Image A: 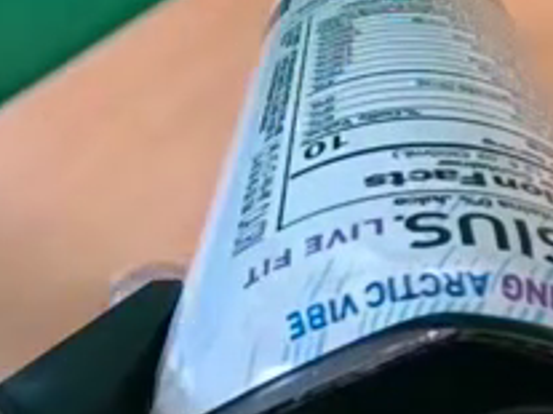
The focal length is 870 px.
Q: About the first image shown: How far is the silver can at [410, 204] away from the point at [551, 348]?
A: 20mm
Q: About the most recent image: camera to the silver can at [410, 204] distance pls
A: 83mm
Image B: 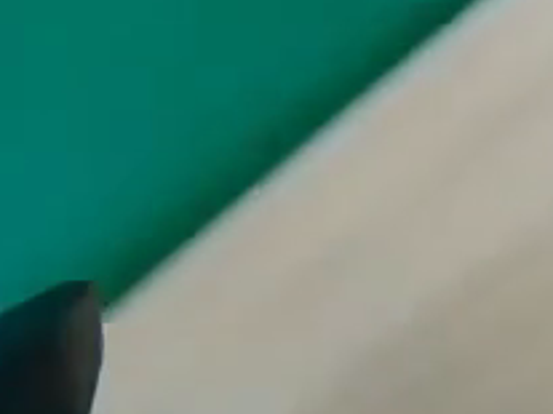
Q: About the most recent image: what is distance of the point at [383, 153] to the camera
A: 237mm
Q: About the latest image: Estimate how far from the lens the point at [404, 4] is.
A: 268mm
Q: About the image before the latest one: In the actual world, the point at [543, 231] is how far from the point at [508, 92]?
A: 35mm
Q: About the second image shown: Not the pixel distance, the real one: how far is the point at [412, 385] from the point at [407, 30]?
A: 110mm
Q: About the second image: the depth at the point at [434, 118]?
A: 234mm
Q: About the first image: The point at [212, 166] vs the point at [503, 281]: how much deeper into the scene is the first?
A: 180mm
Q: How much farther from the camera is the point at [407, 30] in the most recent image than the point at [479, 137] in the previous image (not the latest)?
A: 176mm
